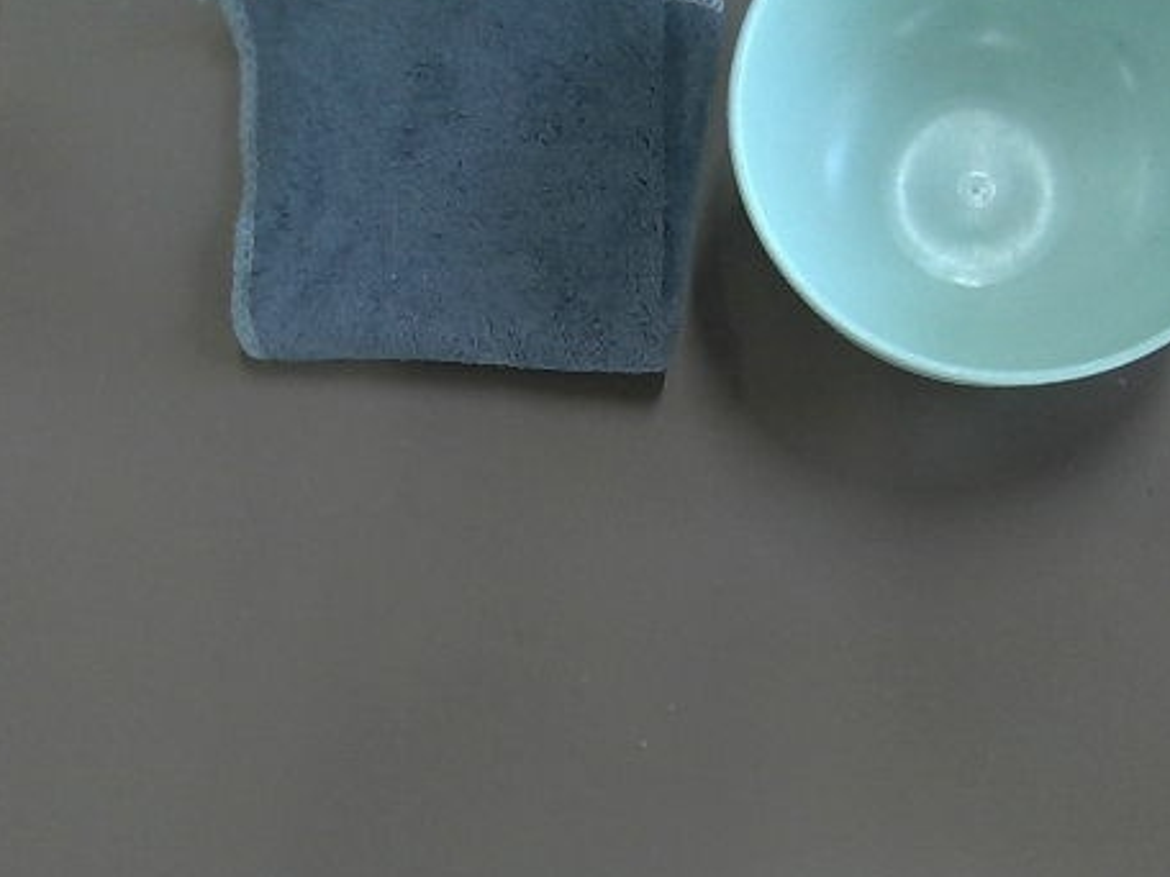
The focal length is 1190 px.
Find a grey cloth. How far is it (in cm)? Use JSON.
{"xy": [470, 137], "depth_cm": 33.6}
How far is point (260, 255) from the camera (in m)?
0.340
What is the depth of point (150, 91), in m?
0.348
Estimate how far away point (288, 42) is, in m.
0.341
